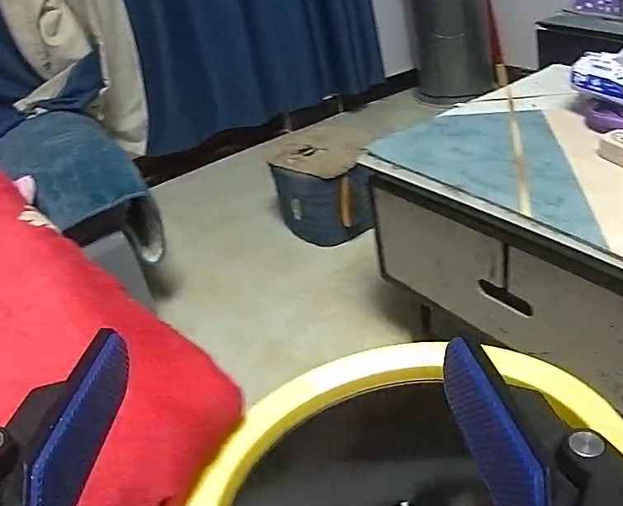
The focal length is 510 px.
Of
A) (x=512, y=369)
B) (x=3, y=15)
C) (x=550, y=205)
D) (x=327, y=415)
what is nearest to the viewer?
(x=512, y=369)

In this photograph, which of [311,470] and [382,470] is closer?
[311,470]

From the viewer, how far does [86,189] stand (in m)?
1.006

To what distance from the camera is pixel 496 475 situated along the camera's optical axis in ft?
0.285

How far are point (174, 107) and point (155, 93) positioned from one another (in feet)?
0.316

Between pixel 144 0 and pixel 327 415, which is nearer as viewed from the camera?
pixel 327 415

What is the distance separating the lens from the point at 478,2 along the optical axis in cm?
202.2

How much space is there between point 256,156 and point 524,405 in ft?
6.798

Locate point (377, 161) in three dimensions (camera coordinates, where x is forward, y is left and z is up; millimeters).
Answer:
(844, -112, 155)

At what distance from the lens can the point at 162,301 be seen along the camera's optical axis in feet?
4.412

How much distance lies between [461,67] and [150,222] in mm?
1666

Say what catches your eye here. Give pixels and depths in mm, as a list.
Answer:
- blue stool (320, 195): 1347 mm
- cushion (44, 312): 345 mm

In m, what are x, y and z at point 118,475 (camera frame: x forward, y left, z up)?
(0.239, 0.101, -0.122)

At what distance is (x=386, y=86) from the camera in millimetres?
2411

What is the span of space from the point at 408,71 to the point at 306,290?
1611 mm

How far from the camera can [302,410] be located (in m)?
0.335

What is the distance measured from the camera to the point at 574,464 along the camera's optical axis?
0.233 ft

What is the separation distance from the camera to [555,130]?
0.807 meters
